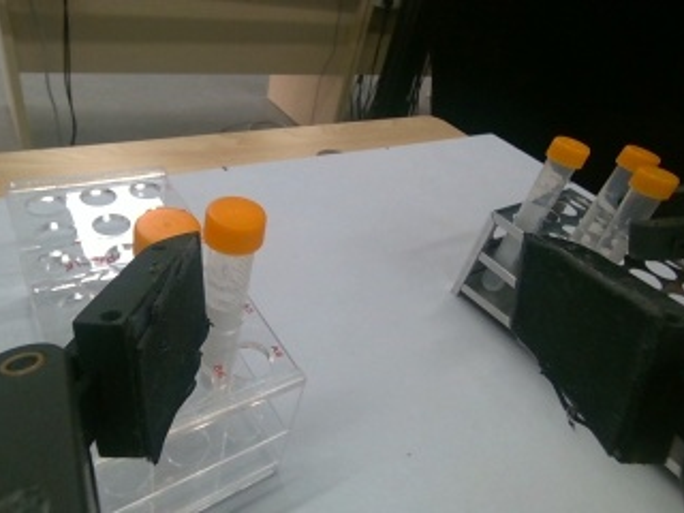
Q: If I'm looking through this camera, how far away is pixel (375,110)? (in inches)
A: The camera is 62.6 inches from pixel (375,110).
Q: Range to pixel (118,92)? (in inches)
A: 79.9 inches, roughly.
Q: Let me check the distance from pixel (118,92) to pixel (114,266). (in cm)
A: Around 218.1 centimeters.
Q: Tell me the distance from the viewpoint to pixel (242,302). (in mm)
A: It's roughly 178 millimeters from the lens.
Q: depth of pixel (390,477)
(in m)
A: Roughly 0.227 meters from the viewpoint.
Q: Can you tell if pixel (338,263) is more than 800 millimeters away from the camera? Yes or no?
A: No.
